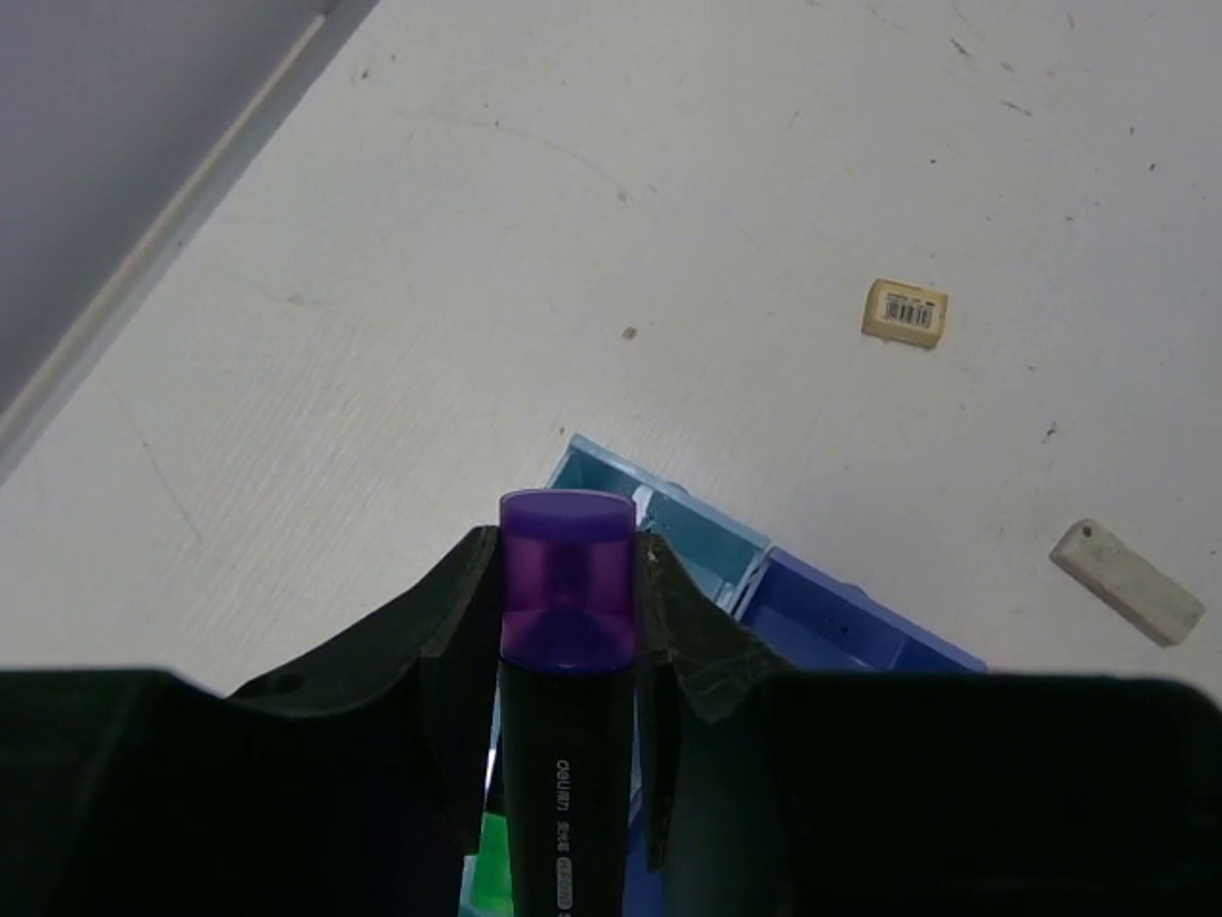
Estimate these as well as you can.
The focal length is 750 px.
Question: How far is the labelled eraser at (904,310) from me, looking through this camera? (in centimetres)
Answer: Close to 32.9 cm.

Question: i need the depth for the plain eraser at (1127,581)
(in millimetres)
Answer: It's 295 mm away.

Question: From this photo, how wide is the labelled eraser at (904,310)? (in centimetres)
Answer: It measures about 2.4 cm.

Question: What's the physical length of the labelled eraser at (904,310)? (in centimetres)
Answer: It's about 3.4 cm long.

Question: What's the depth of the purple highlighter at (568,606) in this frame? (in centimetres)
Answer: 13.0 cm from the camera.

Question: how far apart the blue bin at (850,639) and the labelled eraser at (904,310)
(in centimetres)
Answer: Roughly 14.8 cm.

